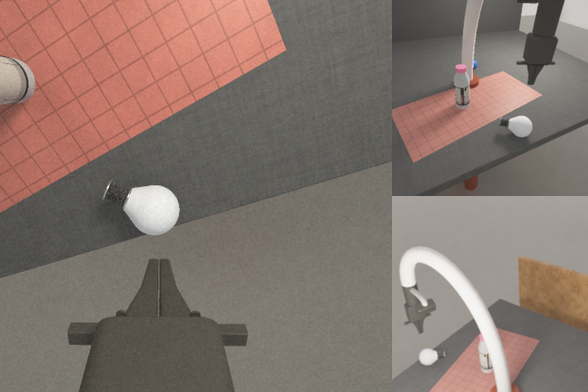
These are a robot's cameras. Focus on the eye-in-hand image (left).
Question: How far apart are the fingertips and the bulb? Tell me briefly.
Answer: Around 3.9 inches to the bulb.

